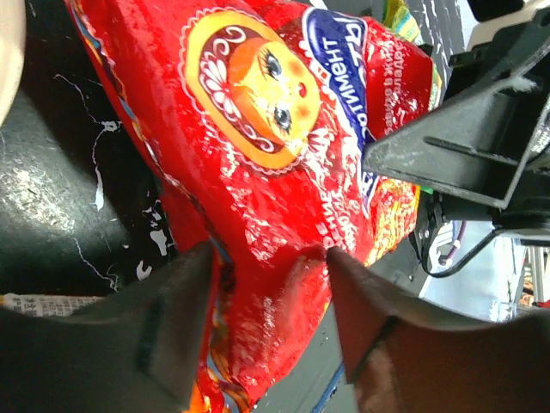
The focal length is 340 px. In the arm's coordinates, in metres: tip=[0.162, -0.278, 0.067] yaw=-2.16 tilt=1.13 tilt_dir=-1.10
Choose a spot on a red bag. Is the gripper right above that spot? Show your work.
Red bag: at (243, 99)
Going straight down, the gripper lands at: (271, 253)
Offset right in the picture ≈ -0.025 m
Offset up in the picture ≈ 0.060 m
Picture right, in the arm's axes = (cos(yaw), sin(yaw)) = (cos(-2.16), sin(-2.16)) = (-0.556, -0.831)
Picture up, in the arm's axes = (-sin(yaw), cos(yaw)) = (0.831, -0.556)
Move = offset right × picture right + offset up × picture up = -0.025 × (-0.556, -0.831) + 0.060 × (0.831, -0.556) = (0.064, -0.013) m
New position = tip + move = (0.162, -0.278) + (0.064, -0.013) = (0.226, -0.291) m
Distance to move = √(0.064² + (-0.013)²) = 0.065 m
Lined up (within 0.02 m)? 0.065 ≥ 0.02, so no
